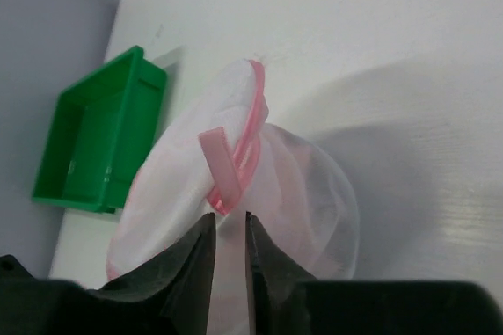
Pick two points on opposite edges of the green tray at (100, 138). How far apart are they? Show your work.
Real size: about 24.3 cm
Opposite edges: (81, 209), (125, 52)
Size in the image = sqrt((125 - 81)^2 + (209 - 52)^2) = 163 px
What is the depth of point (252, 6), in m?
0.420
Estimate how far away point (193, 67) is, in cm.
48.6
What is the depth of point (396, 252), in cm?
23.2
